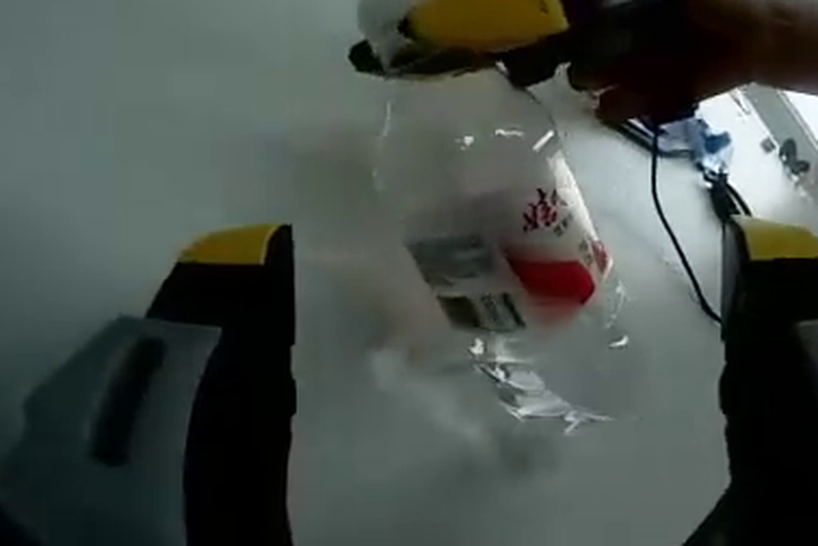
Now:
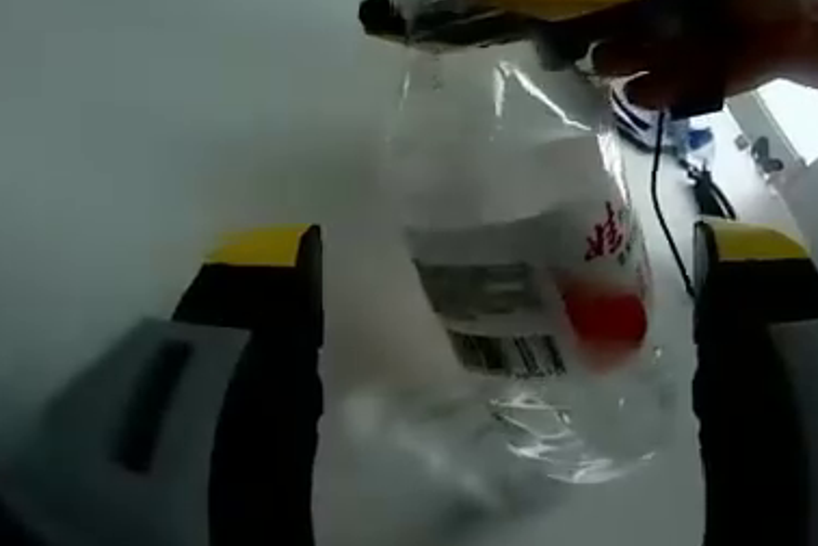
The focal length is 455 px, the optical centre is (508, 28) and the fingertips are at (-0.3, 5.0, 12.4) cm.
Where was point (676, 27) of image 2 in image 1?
[625, 43]
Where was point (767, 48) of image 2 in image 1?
[730, 55]
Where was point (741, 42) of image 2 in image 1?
[708, 50]
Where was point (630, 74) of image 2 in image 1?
[600, 89]
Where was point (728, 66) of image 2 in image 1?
[695, 74]
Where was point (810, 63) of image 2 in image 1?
[778, 66]
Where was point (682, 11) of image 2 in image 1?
[630, 29]
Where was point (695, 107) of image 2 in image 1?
[670, 114]
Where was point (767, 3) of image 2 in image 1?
[719, 13]
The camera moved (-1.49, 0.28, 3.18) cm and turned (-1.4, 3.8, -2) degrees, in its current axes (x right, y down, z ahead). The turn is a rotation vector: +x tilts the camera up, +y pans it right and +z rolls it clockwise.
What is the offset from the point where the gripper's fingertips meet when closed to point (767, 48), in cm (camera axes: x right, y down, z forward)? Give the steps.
Same point in image 1: (730, 55)
Lens distortion: too large to triangulate
Estimated depth ≈ 18.9 cm
Right of the camera ≈ 12.1 cm
Down from the camera ≈ 1.0 cm
Offset = (right, down, depth) - fingertips = (12.1, 1.0, 18.9) - (-0.3, 5.0, 12.4) = (12.4, -4.0, 6.5) cm
Would closing now pinch that exact spot? no
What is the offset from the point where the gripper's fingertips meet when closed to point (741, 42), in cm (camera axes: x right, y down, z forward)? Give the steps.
Same point in image 1: (708, 50)
Lens distortion: too large to triangulate
Estimated depth ≈ 19.0 cm
Right of the camera ≈ 10.7 cm
Down from the camera ≈ 0.7 cm
Offset = (right, down, depth) - fingertips = (10.7, 0.7, 19.0) - (-0.3, 5.0, 12.4) = (11.0, -4.3, 6.6) cm
Would closing now pinch that exact spot? no
